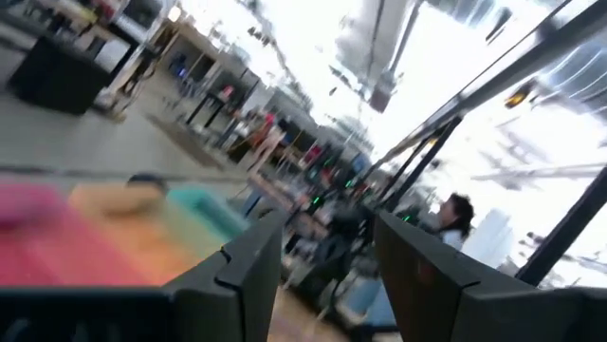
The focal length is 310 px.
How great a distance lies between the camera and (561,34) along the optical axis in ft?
5.85

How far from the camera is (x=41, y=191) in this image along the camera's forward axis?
357mm

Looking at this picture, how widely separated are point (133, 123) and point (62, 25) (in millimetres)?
1261

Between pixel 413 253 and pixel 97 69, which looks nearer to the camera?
pixel 413 253

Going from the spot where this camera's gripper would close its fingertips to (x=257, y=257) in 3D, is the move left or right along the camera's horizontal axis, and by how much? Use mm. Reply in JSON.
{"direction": "left", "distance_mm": 21}

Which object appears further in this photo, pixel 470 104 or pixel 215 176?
pixel 215 176

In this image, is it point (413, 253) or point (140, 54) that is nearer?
point (413, 253)

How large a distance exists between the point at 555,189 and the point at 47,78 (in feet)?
18.13

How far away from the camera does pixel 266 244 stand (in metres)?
0.08

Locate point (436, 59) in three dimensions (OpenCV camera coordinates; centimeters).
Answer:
(136.4, -119.0, 318.2)

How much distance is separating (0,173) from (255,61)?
3.79 meters

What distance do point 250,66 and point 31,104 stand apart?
2981 millimetres

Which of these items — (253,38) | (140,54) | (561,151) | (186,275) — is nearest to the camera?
(186,275)

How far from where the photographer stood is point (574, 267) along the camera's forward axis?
128.92 inches

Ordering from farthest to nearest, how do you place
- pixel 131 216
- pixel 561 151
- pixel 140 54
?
pixel 140 54 > pixel 561 151 > pixel 131 216

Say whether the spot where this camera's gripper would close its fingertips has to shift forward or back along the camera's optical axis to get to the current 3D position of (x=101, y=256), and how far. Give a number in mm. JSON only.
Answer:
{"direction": "forward", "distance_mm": 236}

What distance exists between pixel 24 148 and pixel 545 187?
5.25 m

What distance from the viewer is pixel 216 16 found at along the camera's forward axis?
486.0 centimetres

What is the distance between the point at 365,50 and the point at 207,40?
8.445 ft

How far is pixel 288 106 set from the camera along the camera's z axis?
4.95 meters

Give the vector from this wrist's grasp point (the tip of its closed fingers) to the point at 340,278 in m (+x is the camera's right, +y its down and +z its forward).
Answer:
(0.070, 0.226, 0.608)

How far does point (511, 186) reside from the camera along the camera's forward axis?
13.643 ft

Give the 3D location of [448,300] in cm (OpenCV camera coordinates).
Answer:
(2.9, 2.6, 6.3)

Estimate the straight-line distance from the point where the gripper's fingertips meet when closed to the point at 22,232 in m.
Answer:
0.43

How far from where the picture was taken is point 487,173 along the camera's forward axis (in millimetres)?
4259

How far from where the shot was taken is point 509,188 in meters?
4.20

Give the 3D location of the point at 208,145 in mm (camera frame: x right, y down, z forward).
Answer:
(-1586, -453, 4988)
